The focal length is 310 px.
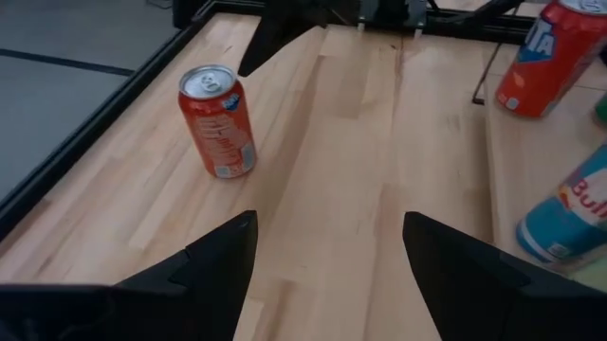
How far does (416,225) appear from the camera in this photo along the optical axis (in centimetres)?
9.5

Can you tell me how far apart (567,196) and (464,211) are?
0.428 ft

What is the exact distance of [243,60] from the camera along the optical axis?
24.4 cm

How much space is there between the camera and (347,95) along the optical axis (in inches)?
18.59

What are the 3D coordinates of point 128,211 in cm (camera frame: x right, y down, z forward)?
(-20.1, 4.3, 34.5)

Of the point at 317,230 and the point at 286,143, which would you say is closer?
the point at 317,230

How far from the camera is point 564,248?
9.05 inches

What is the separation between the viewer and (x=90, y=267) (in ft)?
1.001

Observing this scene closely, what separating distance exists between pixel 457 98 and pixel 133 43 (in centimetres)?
248.1

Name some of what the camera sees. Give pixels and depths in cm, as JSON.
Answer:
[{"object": "orange can", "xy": [219, 121], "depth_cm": 29.6}, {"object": "blue-and-silver can", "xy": [569, 213], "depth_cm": 21.3}, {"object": "red-and-blue can", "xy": [545, 57], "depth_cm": 30.9}]

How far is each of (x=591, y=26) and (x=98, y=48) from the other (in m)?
2.724

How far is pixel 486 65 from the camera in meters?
0.517

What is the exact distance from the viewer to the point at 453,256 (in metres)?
0.076

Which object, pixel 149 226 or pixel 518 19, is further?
pixel 518 19

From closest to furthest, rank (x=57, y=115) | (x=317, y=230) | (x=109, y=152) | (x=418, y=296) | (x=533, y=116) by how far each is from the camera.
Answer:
(x=418, y=296), (x=317, y=230), (x=533, y=116), (x=109, y=152), (x=57, y=115)

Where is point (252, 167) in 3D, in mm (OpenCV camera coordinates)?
(-66, -8, 385)

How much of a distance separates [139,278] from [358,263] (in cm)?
26.9

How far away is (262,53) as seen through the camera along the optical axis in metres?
0.241
